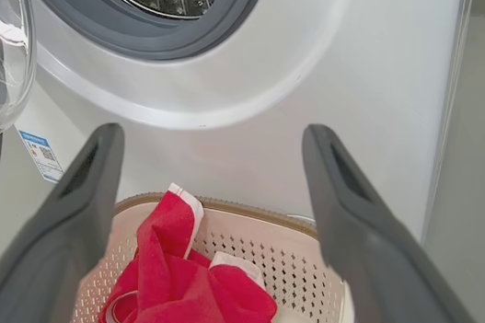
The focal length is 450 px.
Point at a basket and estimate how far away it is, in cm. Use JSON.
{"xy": [292, 257], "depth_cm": 52.1}
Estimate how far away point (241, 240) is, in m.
0.553
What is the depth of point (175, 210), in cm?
53.8
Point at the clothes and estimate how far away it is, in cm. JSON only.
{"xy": [181, 312], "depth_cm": 43.0}
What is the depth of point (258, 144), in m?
0.481
